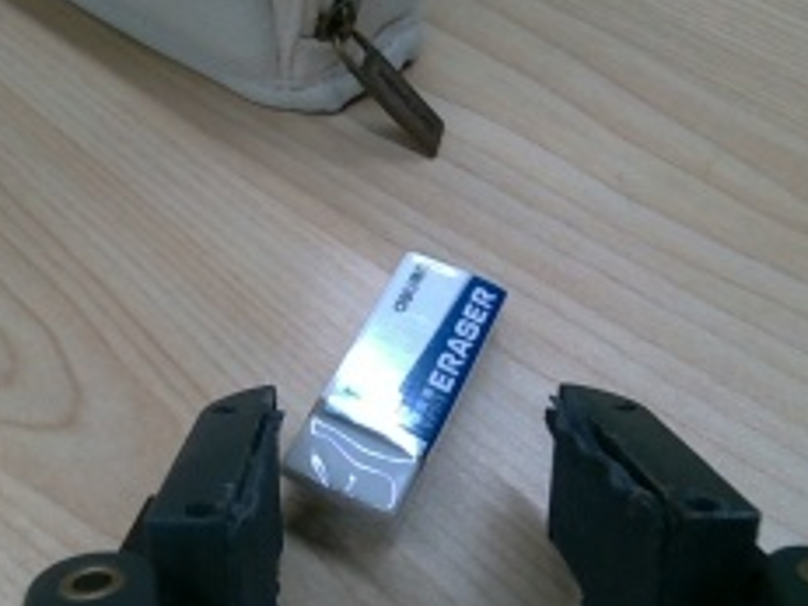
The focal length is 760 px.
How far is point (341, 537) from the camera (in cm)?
11.1
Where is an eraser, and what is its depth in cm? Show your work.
Position in the image: (369, 432)
Endpoints: (348, 354), (449, 411)
Apparent size = √((449 - 348)² + (411 - 354)²) = 116 px
Physical size ≈ 1.4 cm
Depth = focal length × physical size / apparent size = 760 × 1.4 / 116 = 9.2 cm
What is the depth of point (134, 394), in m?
0.121
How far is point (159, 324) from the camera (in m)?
0.128
